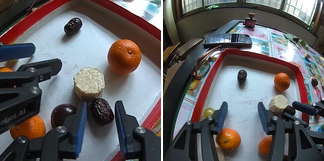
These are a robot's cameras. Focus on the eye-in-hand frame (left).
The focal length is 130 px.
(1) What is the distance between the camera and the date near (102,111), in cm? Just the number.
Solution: 11.6
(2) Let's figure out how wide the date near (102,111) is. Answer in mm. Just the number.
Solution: 19
